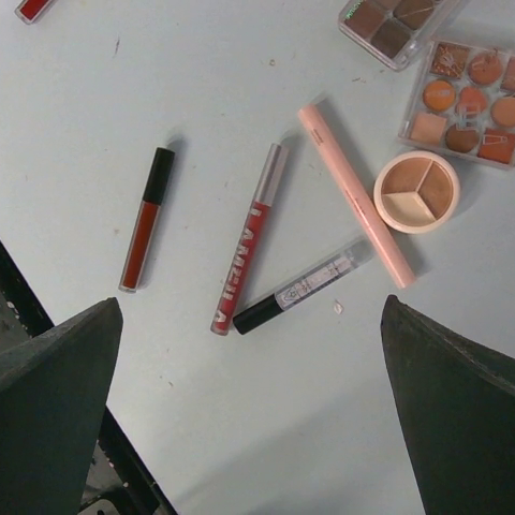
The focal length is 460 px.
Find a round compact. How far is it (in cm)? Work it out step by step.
Position in the image: (415, 190)
Edge pixels: (398, 230), (436, 154)
Apparent size = √((436 − 398)² + (230 − 154)²) = 85 px
Real size ≈ 4.9 cm
Distance = focal length × real size ÷ apparent size = 460 × 4.9 ÷ 85 = 26.5 cm
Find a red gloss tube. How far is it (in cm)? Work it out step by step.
Position in the image: (270, 177)
Edge pixels: (217, 334), (281, 147)
Apparent size = √((281 − 217)² + (334 − 147)²) = 198 px
Real size ≈ 13.2 cm
Distance = focal length × real size ÷ apparent size = 460 × 13.2 ÷ 198 = 30.7 cm
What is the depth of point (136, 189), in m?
0.34
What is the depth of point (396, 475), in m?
0.30
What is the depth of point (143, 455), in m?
0.35
